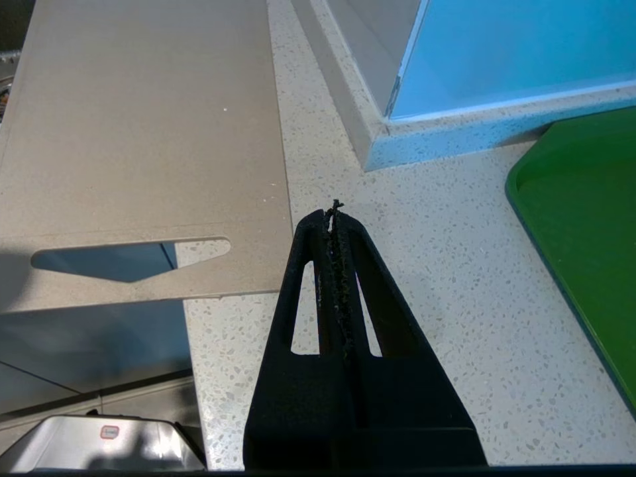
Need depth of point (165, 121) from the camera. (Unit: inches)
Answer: 14.6 inches, roughly.
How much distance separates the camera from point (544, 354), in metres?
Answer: Point (544, 354) sits about 0.310 metres away.
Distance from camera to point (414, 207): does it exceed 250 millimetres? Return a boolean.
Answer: True
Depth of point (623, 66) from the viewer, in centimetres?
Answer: It's about 37.1 centimetres away.
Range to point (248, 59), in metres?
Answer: I'd estimate 0.418 metres.
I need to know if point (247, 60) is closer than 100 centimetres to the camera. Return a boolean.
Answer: True
